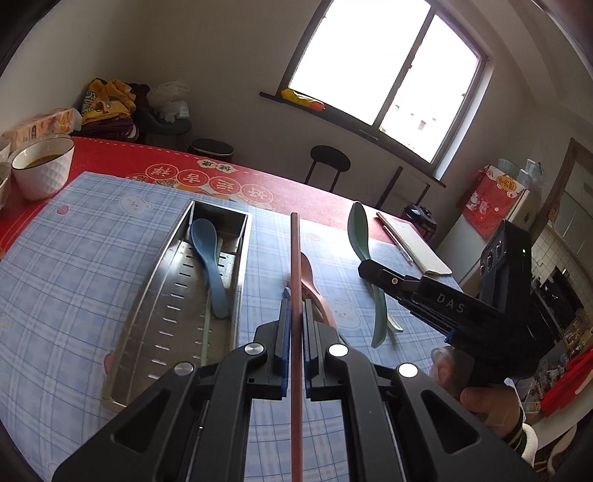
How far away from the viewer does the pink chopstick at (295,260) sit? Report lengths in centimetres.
around 15 cm
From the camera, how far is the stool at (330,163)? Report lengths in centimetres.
around 125 cm
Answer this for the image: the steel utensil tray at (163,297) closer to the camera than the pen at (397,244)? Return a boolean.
true
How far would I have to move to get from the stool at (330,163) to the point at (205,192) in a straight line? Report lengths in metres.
around 0.99 m
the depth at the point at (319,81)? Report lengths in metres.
around 1.13 m
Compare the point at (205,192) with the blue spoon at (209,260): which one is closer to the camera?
the blue spoon at (209,260)
